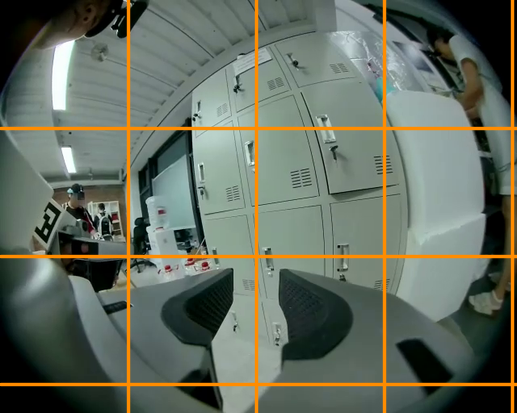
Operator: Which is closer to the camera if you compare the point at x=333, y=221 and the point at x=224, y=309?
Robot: point at x=224, y=309
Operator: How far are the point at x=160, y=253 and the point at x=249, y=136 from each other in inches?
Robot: 65.1
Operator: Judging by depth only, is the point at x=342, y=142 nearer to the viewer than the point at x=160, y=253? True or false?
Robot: True
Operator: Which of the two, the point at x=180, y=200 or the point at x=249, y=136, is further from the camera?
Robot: point at x=180, y=200
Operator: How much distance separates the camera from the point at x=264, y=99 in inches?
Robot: 16.7
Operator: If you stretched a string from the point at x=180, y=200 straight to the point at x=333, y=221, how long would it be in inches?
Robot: 84.1
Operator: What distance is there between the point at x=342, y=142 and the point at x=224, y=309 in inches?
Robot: 19.5
